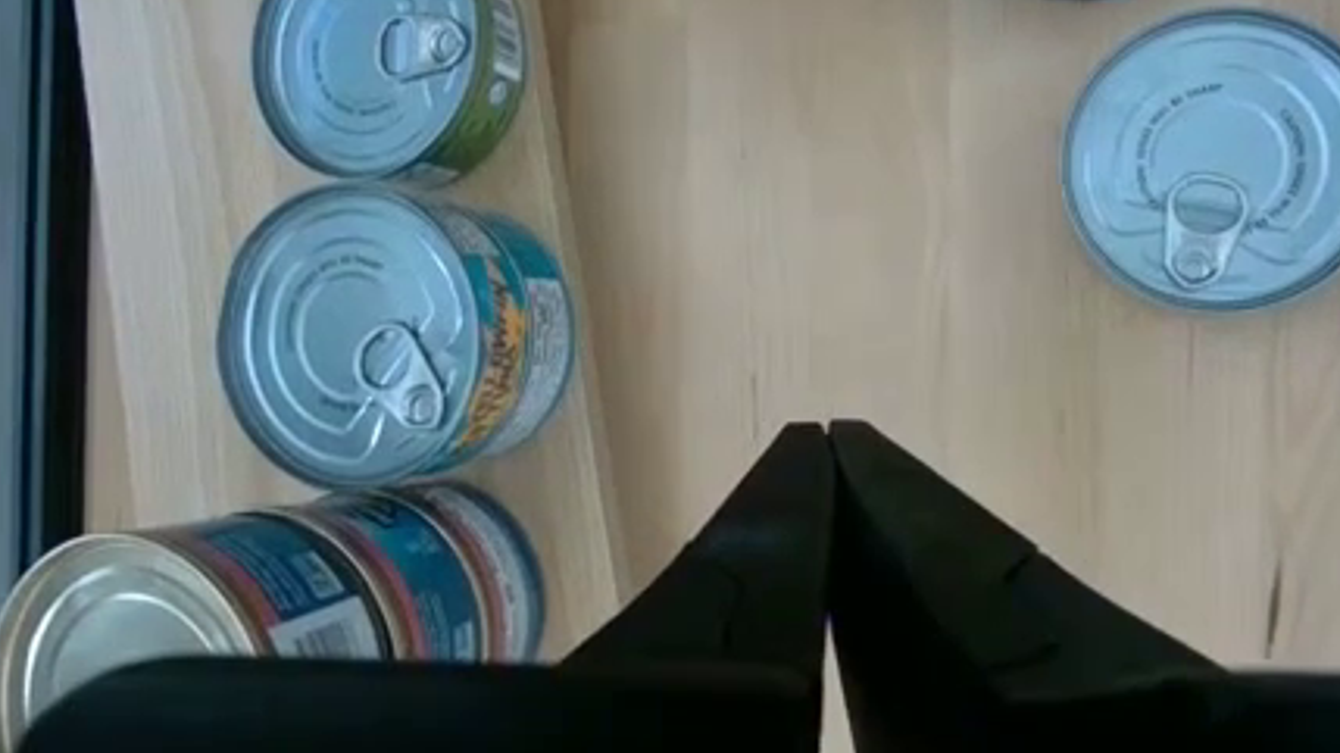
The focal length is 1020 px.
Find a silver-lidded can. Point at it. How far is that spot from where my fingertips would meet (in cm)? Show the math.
Where the fingertips would meet: at (814, 482), depth: about 11.0 cm
Silver-lidded can: at (1229, 129), depth: about 28.4 cm
Ahead = object depth - fingertip depth = 28.4 - 11.0 = 17.4 cm
Right of the fingertips: about 13.3 cm
Down from the fingertips: about -6.9 cm
Total distance = sqrt(ahead^2 + right^2 + down^2) = sqrt(17.4^2 + 13.3^2 + (-6.9)^2) = 23.0 cm
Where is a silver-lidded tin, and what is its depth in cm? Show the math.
Location: (388, 292)
Opposite edges: (396, 195), (396, 482)
Apparent size = 482 - 195 = 287 px
True size: about 7.9 cm
Distance = focal length * true size / apparent size = 1020 * 7.9 / 287 = 28.1 cm
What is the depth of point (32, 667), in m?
0.231
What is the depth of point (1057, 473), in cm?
32.4
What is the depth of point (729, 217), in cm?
36.0
